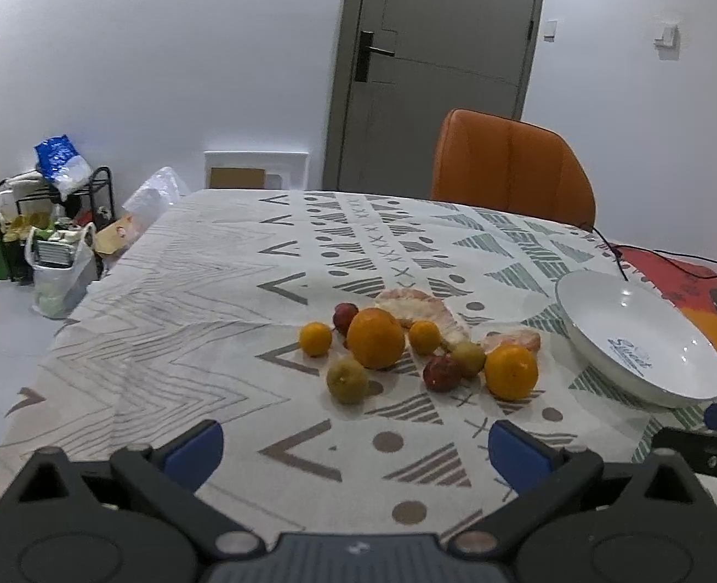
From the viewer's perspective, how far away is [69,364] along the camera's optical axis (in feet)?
0.764

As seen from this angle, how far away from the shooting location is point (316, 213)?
0.530m

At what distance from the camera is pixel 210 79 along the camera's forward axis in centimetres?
148.3

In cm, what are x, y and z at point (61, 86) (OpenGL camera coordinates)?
(-135.1, 98.1, -132.5)

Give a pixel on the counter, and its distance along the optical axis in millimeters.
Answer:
[186, 312], 305 millimeters

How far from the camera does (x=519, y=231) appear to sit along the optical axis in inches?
22.44

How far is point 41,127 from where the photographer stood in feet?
4.557

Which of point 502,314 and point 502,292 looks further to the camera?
point 502,292

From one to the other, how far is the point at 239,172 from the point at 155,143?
0.424 metres

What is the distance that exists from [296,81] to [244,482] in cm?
169.6

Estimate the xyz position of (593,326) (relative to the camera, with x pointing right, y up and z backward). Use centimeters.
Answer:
(23.9, -3.1, -36.3)

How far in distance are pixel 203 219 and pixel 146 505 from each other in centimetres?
45.9

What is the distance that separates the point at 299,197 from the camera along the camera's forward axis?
57.9 centimetres

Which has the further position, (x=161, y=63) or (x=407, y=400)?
(x=161, y=63)

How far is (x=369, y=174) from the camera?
70.91 inches

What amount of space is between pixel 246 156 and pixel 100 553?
1778mm

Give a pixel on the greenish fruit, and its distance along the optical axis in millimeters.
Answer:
(346, 380), 242 millimeters

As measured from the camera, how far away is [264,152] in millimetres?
1661

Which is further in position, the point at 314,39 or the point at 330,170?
the point at 330,170
